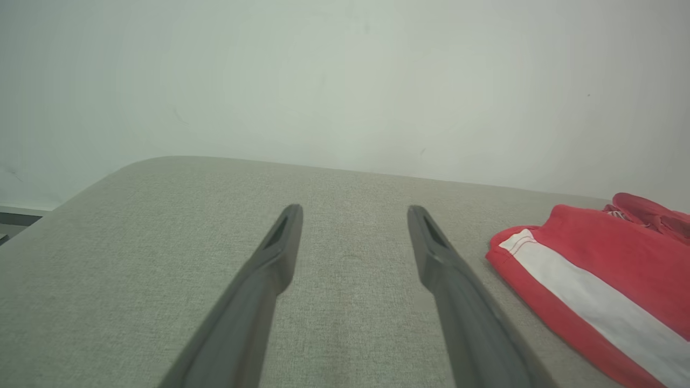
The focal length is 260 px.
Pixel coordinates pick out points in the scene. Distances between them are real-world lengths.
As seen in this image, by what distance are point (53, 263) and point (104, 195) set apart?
129 mm

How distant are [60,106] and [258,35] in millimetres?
496

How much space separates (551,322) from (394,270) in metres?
0.147

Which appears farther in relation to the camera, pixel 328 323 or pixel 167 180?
pixel 167 180

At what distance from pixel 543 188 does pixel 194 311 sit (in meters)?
0.886

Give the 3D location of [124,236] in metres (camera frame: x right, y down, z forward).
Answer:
(-0.229, 0.033, 0.267)

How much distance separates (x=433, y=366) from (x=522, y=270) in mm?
139

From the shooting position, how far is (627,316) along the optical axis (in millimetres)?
202

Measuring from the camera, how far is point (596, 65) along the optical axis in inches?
23.18

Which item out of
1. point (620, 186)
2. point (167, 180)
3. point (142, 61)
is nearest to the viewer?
point (167, 180)

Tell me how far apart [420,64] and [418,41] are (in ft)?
0.154

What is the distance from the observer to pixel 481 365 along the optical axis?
0.059 meters

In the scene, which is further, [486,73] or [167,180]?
[486,73]

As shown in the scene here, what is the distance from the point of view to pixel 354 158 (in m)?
0.665

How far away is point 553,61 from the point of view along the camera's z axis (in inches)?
22.85

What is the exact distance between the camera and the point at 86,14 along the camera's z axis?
0.489 m

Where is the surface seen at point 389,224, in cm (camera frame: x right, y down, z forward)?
(5.7, 2.5, 32.9)

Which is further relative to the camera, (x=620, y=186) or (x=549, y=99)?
(x=620, y=186)

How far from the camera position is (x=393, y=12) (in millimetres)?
523

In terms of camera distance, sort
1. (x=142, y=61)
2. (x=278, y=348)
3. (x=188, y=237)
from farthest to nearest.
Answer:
(x=142, y=61), (x=188, y=237), (x=278, y=348)

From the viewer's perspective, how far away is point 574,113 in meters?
0.641

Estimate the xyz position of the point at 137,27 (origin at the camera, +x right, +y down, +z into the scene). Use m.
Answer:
(-0.418, -0.361, 0.507)

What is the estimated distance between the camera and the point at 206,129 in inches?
23.97
